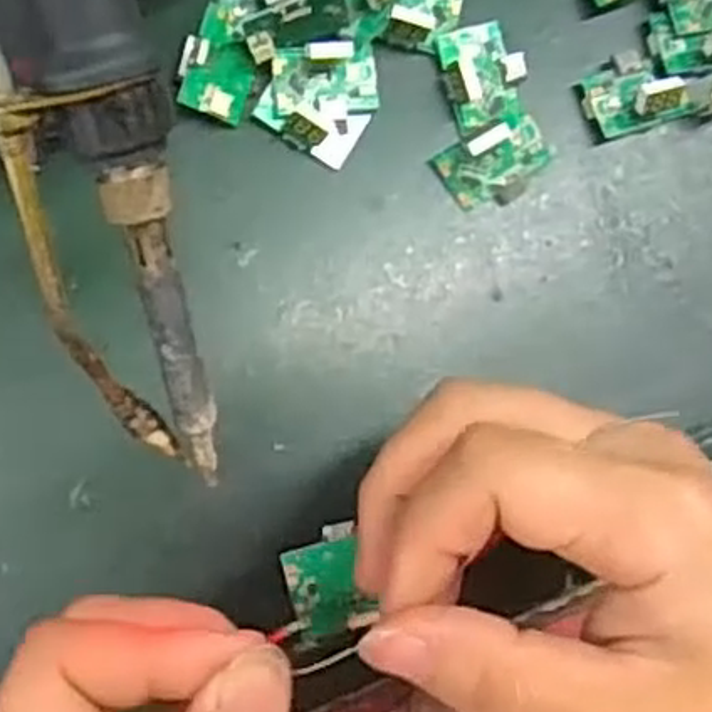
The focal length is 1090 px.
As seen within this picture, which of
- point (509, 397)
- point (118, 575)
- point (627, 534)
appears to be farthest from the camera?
point (118, 575)

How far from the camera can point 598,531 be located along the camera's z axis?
0.218 metres

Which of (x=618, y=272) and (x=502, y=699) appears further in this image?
(x=618, y=272)

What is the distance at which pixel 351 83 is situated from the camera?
0.315m

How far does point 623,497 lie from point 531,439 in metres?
0.021

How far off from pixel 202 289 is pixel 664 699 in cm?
16.7

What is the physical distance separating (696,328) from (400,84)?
0.369ft

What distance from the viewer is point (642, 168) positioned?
0.329 metres

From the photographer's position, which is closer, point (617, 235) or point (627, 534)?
point (627, 534)

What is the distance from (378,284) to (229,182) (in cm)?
5.4

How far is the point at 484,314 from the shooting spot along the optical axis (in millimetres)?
323

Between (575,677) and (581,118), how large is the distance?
0.570ft

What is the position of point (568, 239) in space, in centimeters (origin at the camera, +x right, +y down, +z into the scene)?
(6.3, -3.5, 32.6)

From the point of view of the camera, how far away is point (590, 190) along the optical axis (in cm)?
32.8

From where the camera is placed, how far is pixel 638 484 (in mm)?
220

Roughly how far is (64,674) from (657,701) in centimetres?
11.4

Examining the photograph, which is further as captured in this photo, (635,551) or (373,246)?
(373,246)

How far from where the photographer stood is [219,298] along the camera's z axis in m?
0.319

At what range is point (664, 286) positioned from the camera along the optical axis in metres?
0.328

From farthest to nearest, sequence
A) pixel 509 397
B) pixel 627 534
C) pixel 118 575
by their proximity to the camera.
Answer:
pixel 118 575 → pixel 509 397 → pixel 627 534

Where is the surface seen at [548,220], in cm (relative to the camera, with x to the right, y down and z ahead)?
(5.7, -4.0, 32.6)

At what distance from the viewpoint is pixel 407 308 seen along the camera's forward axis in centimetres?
32.3

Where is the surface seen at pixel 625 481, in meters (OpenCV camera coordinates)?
(0.053, 0.024, 0.220)
